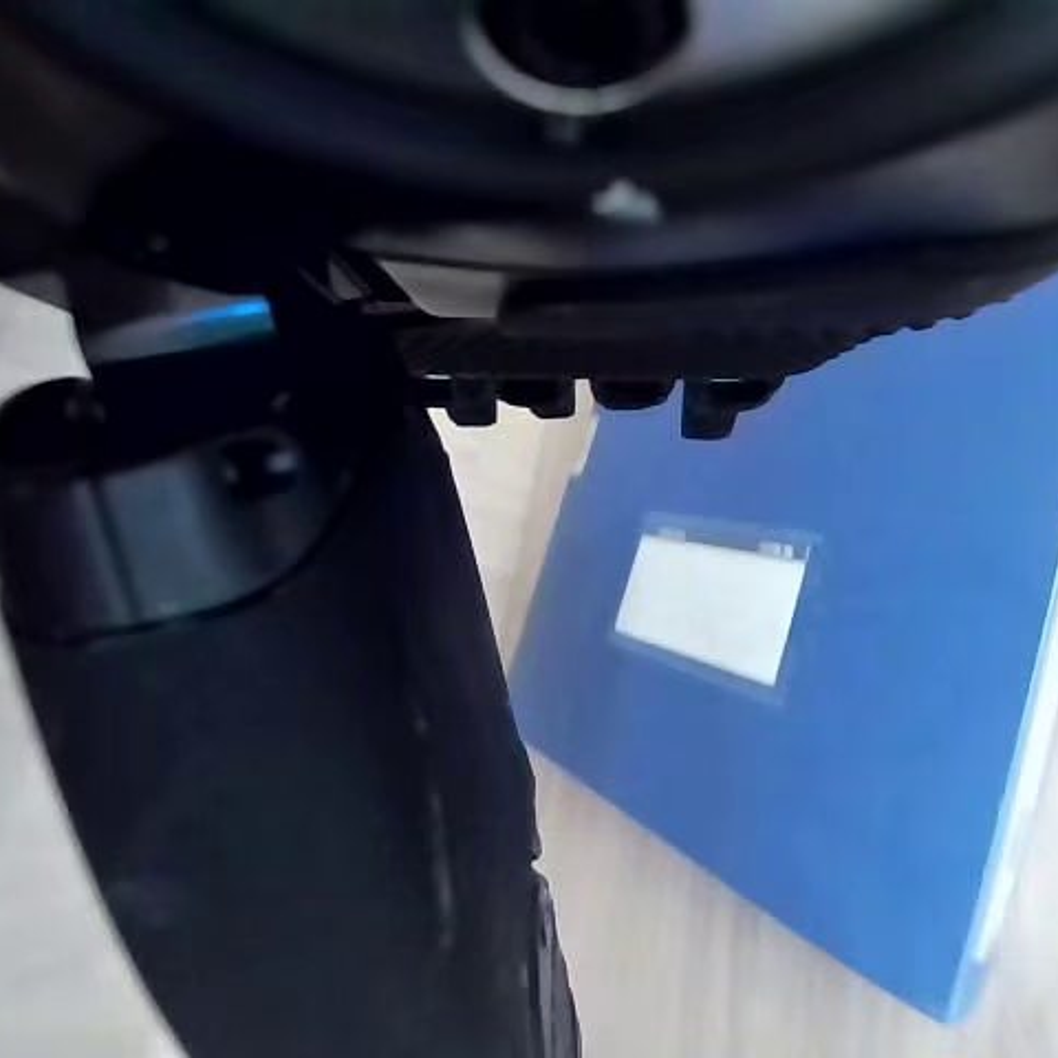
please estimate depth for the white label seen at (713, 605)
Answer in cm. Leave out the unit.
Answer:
24.0
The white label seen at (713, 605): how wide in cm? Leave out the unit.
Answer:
4.2
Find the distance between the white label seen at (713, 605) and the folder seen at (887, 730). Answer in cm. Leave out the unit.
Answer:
7.1
